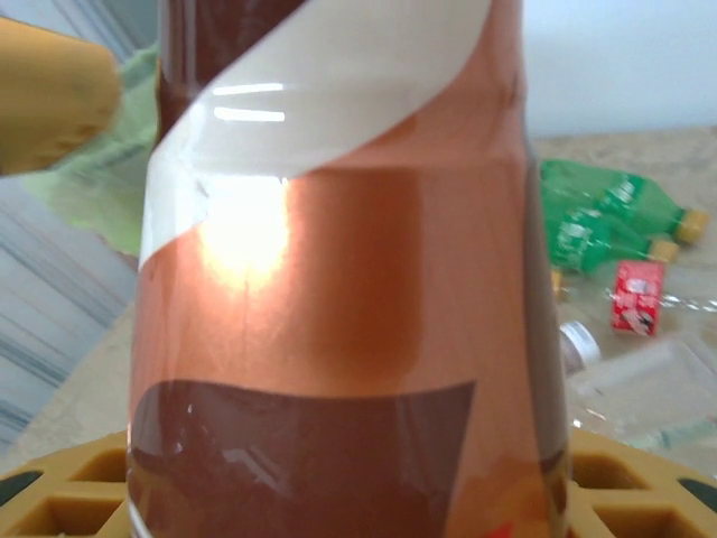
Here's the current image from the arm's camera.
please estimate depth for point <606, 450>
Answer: Roughly 2.7 in.
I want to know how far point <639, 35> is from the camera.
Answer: Looks like 19.1 in.
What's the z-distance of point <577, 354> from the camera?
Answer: It's 13.9 in away.
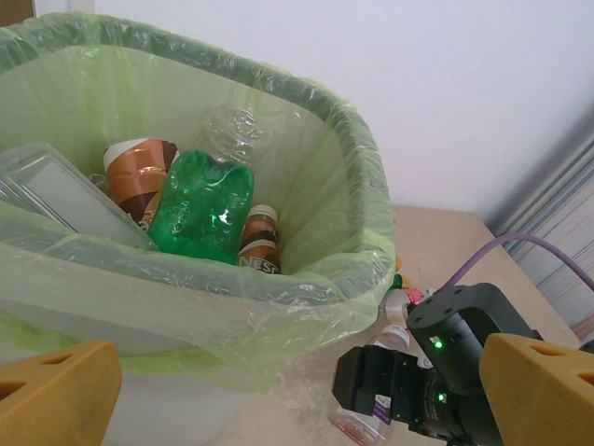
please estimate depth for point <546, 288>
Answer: Roughly 32.3 in.
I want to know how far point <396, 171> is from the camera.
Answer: Looks like 30.0 in.
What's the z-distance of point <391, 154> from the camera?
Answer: It's 28.6 in away.
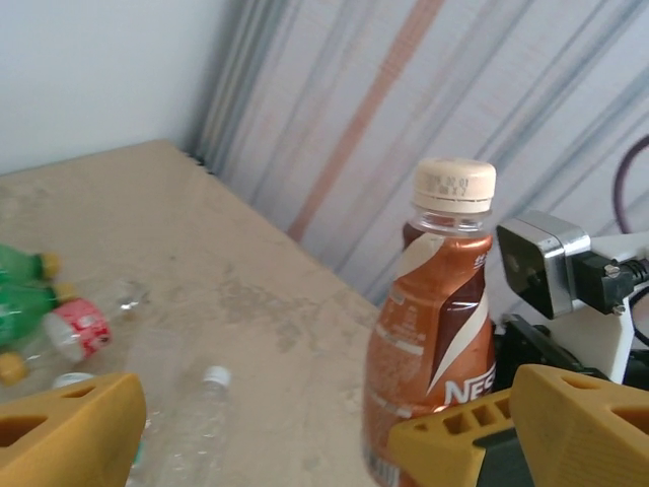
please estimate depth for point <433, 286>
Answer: Roughly 6.5 in.
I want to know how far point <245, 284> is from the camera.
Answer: Looks like 24.7 in.
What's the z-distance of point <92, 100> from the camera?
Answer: It's 24.2 in away.
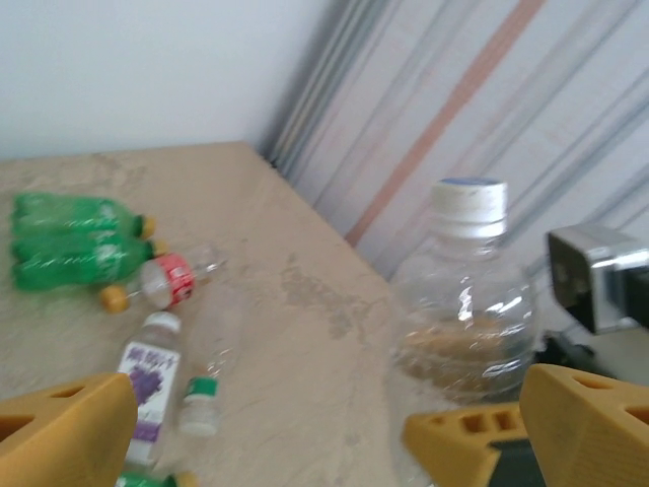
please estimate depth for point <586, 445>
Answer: Roughly 2.8 in.
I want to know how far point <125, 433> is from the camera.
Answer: Looks like 3.6 in.
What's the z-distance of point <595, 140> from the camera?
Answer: It's 23.4 in away.
